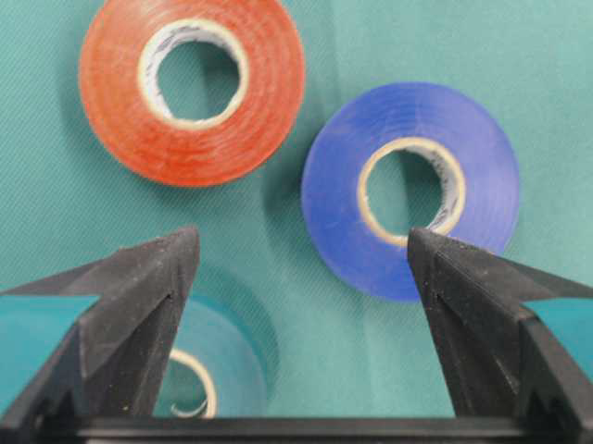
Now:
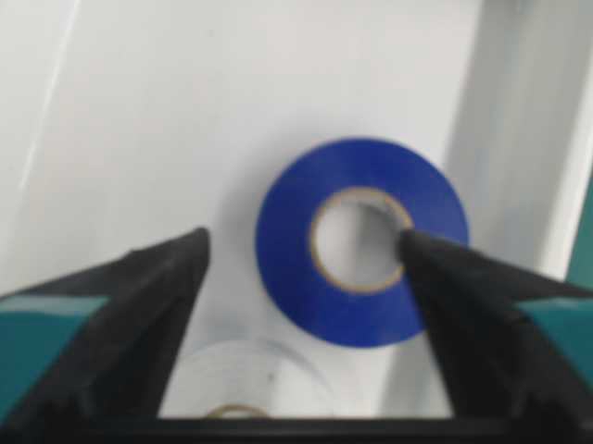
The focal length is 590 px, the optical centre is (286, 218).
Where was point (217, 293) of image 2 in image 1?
out of view
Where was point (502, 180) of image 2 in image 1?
out of view
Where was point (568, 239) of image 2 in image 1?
out of view
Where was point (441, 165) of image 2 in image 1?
out of view
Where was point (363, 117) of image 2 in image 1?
out of view
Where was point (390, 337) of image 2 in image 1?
out of view
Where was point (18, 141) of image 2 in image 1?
out of view
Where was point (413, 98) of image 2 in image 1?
out of view
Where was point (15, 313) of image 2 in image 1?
on the gripper
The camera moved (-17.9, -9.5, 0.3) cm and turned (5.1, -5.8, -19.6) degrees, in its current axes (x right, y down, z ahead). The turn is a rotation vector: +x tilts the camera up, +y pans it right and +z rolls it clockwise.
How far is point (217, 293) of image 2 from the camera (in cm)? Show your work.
Same point in image 1: out of view, so can't triangulate
Depth by eye ≈ 22.7 cm
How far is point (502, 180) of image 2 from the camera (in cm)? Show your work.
Same point in image 1: out of view, so can't triangulate
Depth by eye ≈ 21.5 cm
